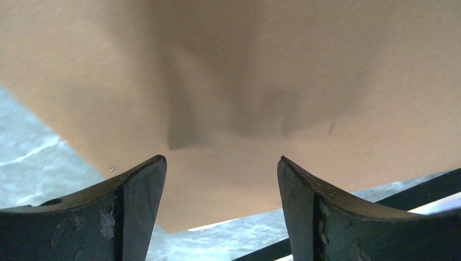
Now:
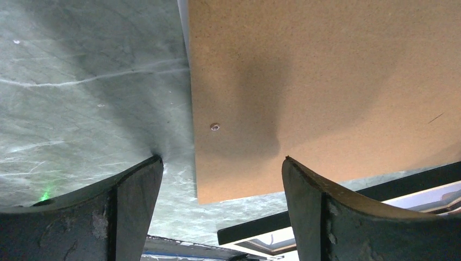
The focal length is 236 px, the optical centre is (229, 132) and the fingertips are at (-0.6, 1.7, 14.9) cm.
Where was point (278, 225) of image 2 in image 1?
[285, 251]
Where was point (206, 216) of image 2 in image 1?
[202, 246]
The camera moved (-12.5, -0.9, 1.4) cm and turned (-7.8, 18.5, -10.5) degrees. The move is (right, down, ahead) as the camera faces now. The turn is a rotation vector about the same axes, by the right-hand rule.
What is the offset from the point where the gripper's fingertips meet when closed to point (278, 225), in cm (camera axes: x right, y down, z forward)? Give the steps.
In image 1: (285, 251)
Lens distortion: small
Without the rotation = (285, 251) rotated by (7.8, -18.5, 10.5) degrees = (189, 213)
Shift in x = 189 - 278 = -89 px
Pixels from centre = 189 - 229 = -40 px
Depth = (focal length × move right - pixels from centre × move ahead) / shift = (236 × (-12.5) - (-40) × 1.4) / (-89) = (-2950 - (-56)) / (-89) = -2894 / (-89) = 32.5 cm
Right of the camera ≈ 6.7 cm
Down from the camera ≈ 13.0 cm
From the fingertips = (right, down, depth) - fingertips = (6.7, 13.0, 32.5) - (-0.6, 1.7, 14.9) = (7.3, 11.3, 17.6) cm
Would closing now pinch that exact spot? no
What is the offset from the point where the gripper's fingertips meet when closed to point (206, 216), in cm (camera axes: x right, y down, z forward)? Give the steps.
In image 1: (202, 246)
Lens distortion: small
Without the rotation = (202, 246) rotated by (7.8, -18.5, 10.5) degrees = (104, 204)
Shift in x = 104 - 206 = -102 px
Pixels from centre = 104 - 229 = -125 px
Depth = (focal length × move right - pixels from centre × move ahead) / shift = (236 × (-12.5) - (-125) × 1.4) / (-102) = (-2950 - (-175)) / (-102) = -2775 / (-102) = 27.2 cm
Right of the camera ≈ -2.7 cm
Down from the camera ≈ 9.9 cm
From the fingertips = (right, down, depth) - fingertips = (-2.7, 9.9, 27.2) - (-0.6, 1.7, 14.9) = (-2.1, 8.2, 12.3) cm
Would closing now pinch that exact spot? no
